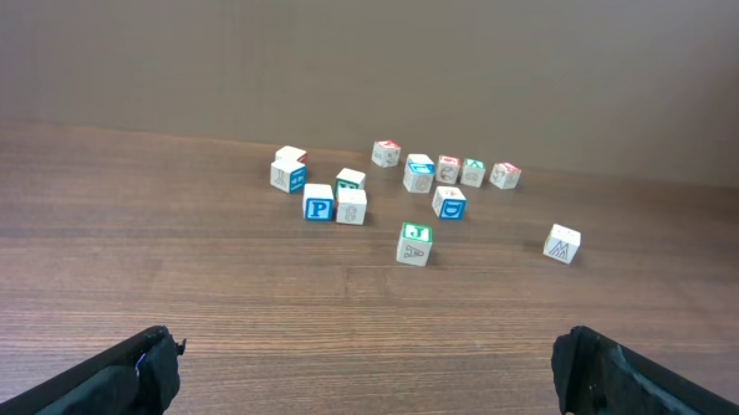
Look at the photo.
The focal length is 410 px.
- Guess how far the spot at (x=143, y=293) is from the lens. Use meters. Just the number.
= 0.318
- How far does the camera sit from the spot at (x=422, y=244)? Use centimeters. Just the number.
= 39.6
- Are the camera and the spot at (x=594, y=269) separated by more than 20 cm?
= yep
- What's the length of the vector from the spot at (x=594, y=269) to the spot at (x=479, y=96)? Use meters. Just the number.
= 0.303
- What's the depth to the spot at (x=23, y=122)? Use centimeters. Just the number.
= 53.0
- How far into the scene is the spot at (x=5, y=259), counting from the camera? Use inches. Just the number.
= 12.8
